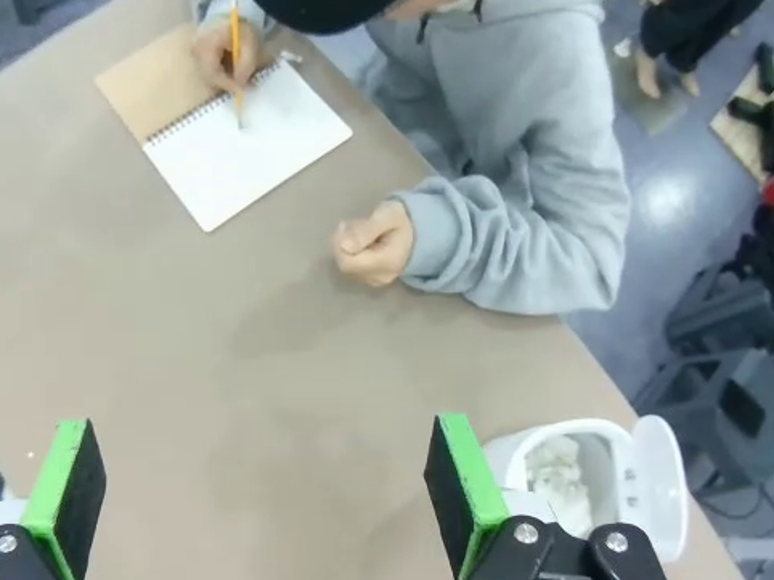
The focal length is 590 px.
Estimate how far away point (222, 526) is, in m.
0.541
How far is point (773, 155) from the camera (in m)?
1.644
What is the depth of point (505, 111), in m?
0.601
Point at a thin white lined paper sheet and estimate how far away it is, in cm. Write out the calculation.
Pixel: (220, 167)
Edges: (173, 189), (315, 94)
Size in the image = sqrt((315 - 173)^2 + (189 - 94)^2) = 171 px
Real size: about 20.5 cm
Distance from the camera = focal length * real size / size in the image = 590 * 20.5 / 171 = 70.7 cm
